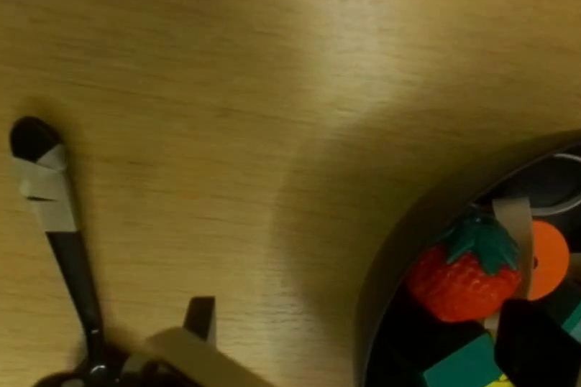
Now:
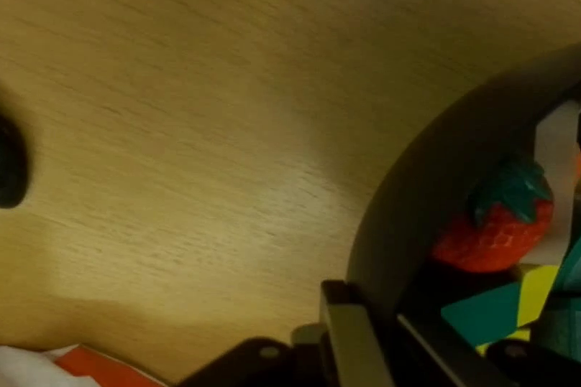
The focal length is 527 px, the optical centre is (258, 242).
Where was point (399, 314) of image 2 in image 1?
on the gripper
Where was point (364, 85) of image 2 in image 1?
hidden
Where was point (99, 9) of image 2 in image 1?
[210, 232]
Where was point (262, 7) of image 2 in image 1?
[366, 190]
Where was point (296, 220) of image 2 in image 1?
hidden
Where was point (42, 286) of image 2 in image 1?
out of view
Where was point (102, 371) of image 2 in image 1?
out of view
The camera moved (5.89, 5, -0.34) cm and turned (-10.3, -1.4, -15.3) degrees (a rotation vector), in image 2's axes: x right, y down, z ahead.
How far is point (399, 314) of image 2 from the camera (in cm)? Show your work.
In image 1: it moves with the camera, so can't triangulate
Depth by eye ≈ 12.2 cm
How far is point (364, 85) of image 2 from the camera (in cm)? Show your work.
In image 1: hidden, so can't triangulate
Depth by eye ≈ 23.5 cm
